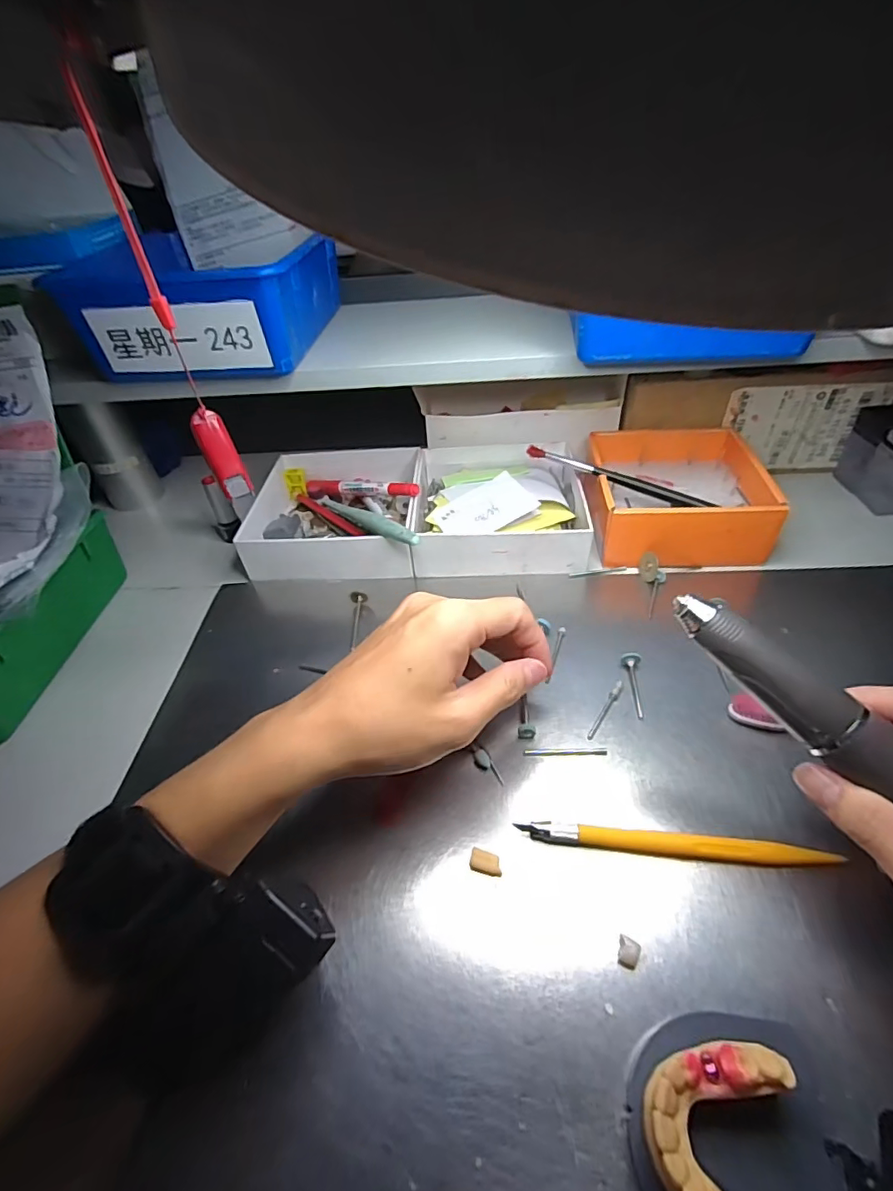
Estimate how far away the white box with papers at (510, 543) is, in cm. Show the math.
Edge pixels: (412, 551), (592, 551)
True size parallel to the image plane ≈ 14.8 cm
Size in pixels = 592 - 412 = 180 px
Focal length ≈ 520 px
Distance = focal length · true size / size in pixels = 520 · 14.8 / 180 = 42.8 cm
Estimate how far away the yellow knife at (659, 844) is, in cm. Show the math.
Edge pixels: (520, 831), (845, 861)
True size parallel to the image plane ≈ 14.9 cm
Size in pixels = √((845 - 520)² + (861 - 831)²) = 326 px
Distance = focal length · true size / size in pixels = 520 · 14.9 / 326 = 23.8 cm
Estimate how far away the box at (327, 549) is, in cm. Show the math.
Edge pixels: (235, 551), (408, 551)
True size parallel to the image plane ≈ 14.2 cm
Size in pixels = 408 - 235 = 173 px
Distance = focal length · true size / size in pixels = 520 · 14.2 / 173 = 42.7 cm
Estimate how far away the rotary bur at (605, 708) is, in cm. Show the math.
Edge pixels: (621, 681), (589, 741)
True size parallel to the image plane ≈ 3.8 cm
Size in pixels = √((621 - 589)² + (741 - 681)²) = 68 px
Distance = focal length · true size / size in pixels = 520 · 3.8 / 68 = 29.1 cm
